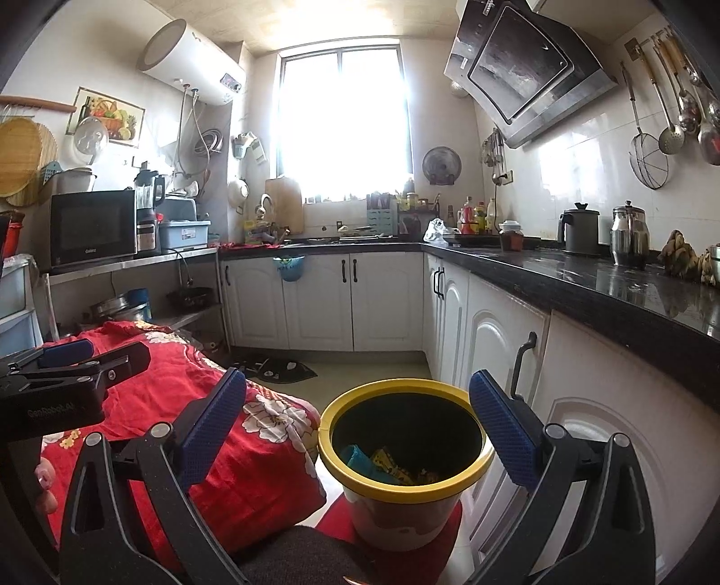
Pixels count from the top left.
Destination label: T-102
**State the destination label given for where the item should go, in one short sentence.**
The destination label is T-102.

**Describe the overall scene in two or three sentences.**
This is a kitchen with pale cabinets along the back and right, lit by a bright window. A microwave and a blender stand on a shelf at the left, and cooking utensils hang on the right wall near a range hood. In the foreground, gripper jaws frame an open bin beside a red floral fabric.

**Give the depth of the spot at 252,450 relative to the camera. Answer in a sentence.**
From the lens, the spot at 252,450 is about 0.26 meters away.

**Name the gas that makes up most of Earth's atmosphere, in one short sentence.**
Nitrogen makes up most of Earth's atmosphere.

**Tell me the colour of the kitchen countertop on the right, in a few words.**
Glossy black

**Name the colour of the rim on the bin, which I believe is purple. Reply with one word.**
Yellow

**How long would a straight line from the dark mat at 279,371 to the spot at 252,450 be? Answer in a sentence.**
As the crow flies, the dark mat at 279,371 to the spot at 252,450 is 1.38 meters.

